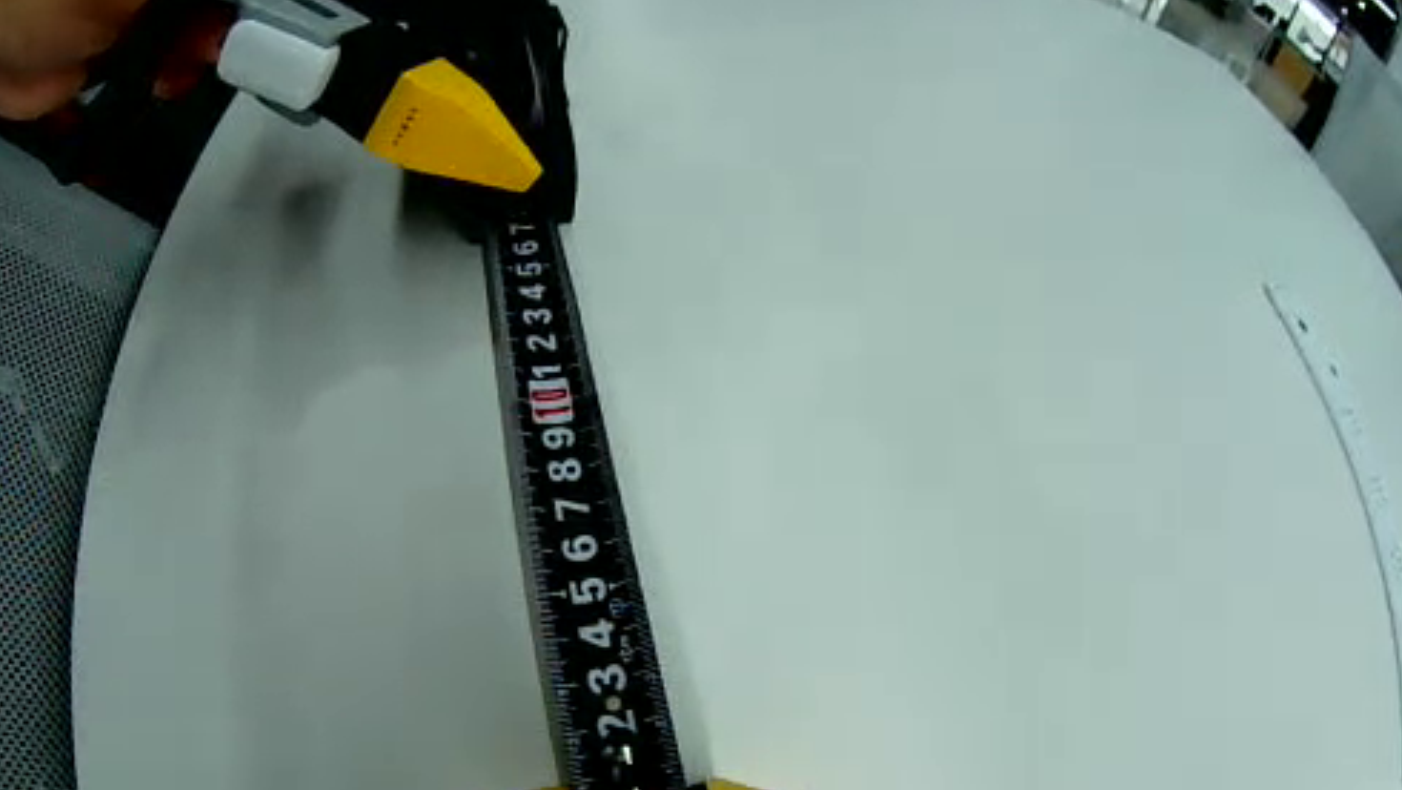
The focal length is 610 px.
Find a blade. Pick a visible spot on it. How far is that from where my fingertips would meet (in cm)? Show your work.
Where the fingertips would meet: pixel (658, 760), depth: about 12.5 cm
Blade: pixel (582, 562), depth: about 12.3 cm
Ahead = object depth - fingertip depth = 12.3 - 12.5 = -0.2 cm
Right of the fingertips: about -1.6 cm
Down from the fingertips: about -4.6 cm
Distance = sqrt(ahead^2 + right^2 + down^2) = sqrt((-0.2)^2 + (-1.6)^2 + (-4.6)^2) = 4.9 cm
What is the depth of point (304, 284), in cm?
18.7
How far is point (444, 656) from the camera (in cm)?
13.8
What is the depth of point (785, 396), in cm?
15.8
